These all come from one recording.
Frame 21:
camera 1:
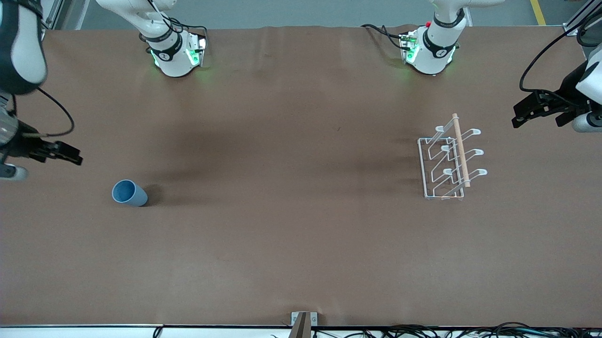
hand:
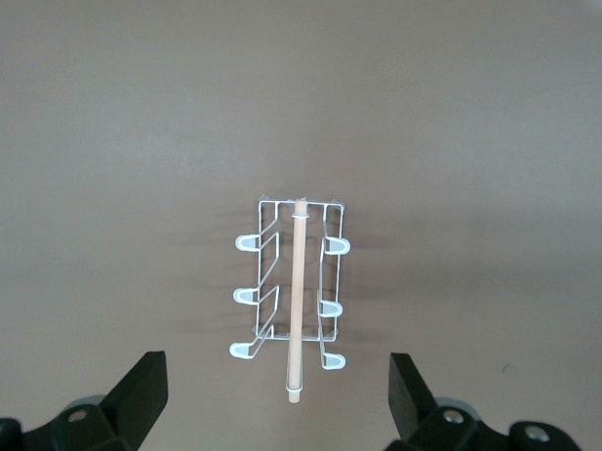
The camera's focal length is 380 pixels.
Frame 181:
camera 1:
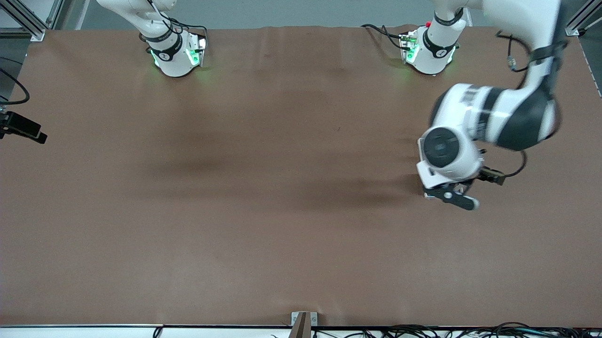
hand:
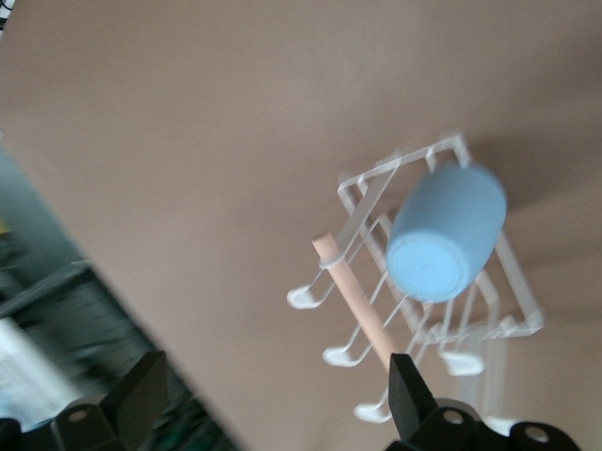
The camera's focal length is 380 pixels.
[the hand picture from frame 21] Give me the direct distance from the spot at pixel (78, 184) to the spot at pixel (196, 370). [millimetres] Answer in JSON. {"answer_mm": 364}
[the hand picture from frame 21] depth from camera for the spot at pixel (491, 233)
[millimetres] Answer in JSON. {"answer_mm": 604}
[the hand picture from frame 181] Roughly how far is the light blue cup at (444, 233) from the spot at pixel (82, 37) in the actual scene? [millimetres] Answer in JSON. {"answer_mm": 502}
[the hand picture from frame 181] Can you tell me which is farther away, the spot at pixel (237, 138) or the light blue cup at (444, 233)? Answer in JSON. {"answer": "spot at pixel (237, 138)"}
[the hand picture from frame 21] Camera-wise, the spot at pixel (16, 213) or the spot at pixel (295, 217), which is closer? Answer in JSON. {"answer": "spot at pixel (295, 217)"}
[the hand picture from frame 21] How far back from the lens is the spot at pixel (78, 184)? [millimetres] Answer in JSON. {"answer_mm": 603}
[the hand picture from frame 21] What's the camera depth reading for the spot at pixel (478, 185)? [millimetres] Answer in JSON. {"answer_mm": 594}
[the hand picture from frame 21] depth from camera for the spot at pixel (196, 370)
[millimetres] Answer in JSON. {"answer_mm": 644}
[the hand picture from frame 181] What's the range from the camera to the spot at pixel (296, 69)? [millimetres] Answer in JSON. {"answer_mm": 374}
